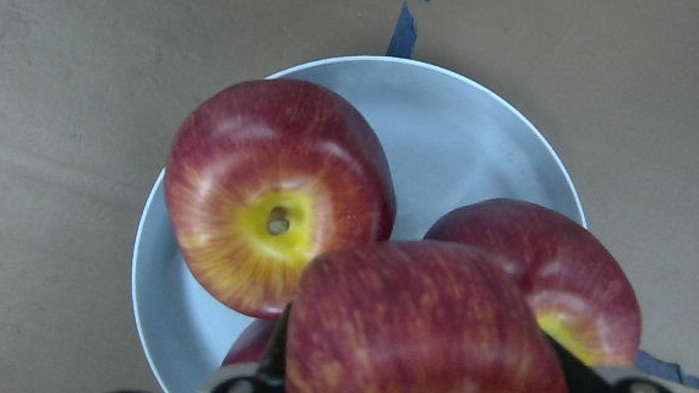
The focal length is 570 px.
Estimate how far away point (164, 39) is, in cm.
22.9
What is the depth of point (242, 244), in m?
0.168
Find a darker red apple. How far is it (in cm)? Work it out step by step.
Position in the image: (411, 329)
Edges: (288, 329), (538, 329)
Span in the image = 538 - 288 = 250 px
Real span ≈ 5.4 cm
Distance = focal length · real span / span in the image = 570 · 5.4 / 250 = 12.3 cm
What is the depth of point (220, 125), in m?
0.171
